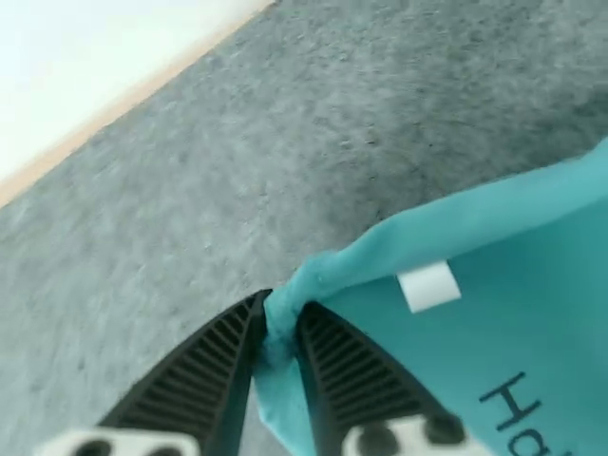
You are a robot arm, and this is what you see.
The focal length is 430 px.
Given 0.08 m, is point 556,75 nearer the camera than that? Answer in JSON. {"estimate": false}
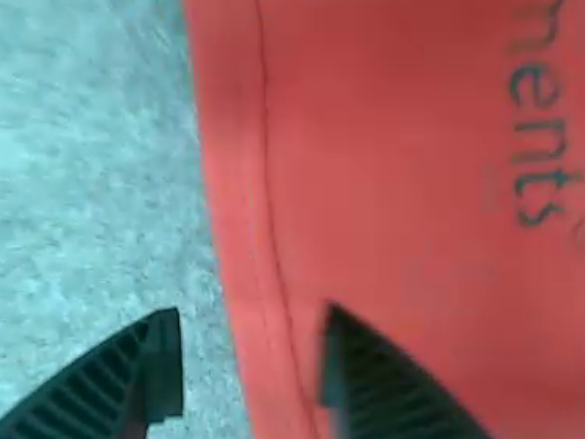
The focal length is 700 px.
Given 0.37 m, is point 298,5 nearer the camera than that? Answer in JSON. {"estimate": true}
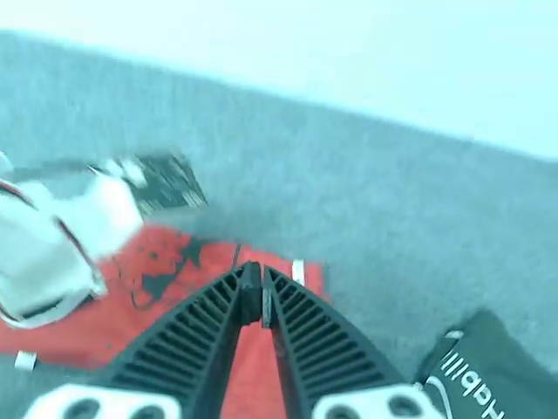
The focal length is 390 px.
Given 0.3 m, is point 366,169 nearer the camera than that? Answer in JSON. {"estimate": false}
